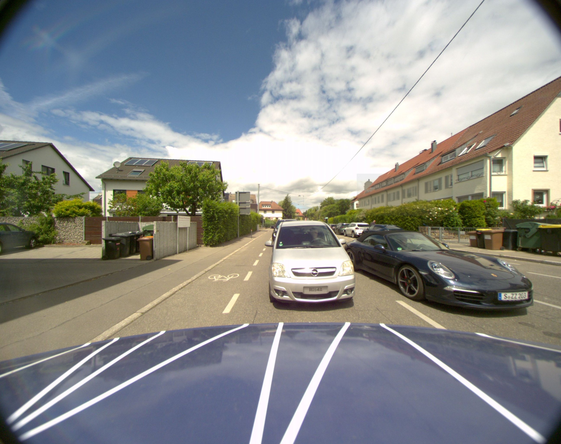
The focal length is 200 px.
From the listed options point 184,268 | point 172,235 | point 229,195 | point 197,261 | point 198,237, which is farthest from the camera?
point 229,195

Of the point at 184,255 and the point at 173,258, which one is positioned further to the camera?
the point at 184,255

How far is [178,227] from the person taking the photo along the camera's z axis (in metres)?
9.69

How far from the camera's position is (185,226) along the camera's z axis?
33.9 feet

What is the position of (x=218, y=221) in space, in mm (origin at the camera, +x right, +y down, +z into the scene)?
(-4169, -197, 13022)

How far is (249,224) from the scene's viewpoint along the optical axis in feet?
78.7

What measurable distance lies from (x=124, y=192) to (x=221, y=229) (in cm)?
2148

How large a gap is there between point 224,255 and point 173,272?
362cm

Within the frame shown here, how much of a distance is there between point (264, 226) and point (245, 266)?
41241 millimetres

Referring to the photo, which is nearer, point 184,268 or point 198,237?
point 184,268

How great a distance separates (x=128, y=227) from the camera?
35.3ft

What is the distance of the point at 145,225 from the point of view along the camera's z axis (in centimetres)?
1196

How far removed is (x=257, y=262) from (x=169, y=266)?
347 centimetres

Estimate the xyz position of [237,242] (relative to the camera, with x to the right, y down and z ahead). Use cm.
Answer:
(-363, 152, 1617)

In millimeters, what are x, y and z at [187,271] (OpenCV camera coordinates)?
(-3351, 1681, 7052)

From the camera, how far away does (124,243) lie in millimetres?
8698

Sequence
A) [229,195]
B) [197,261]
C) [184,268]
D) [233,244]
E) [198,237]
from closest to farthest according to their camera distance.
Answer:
[184,268] → [197,261] → [198,237] → [233,244] → [229,195]

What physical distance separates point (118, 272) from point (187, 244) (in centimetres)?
407

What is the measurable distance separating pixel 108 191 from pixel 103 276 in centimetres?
2257

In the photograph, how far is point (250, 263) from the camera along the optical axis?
8325 millimetres

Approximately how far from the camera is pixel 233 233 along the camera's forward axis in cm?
1656

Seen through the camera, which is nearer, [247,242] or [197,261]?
[197,261]

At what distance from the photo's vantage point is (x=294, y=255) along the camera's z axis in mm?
4051
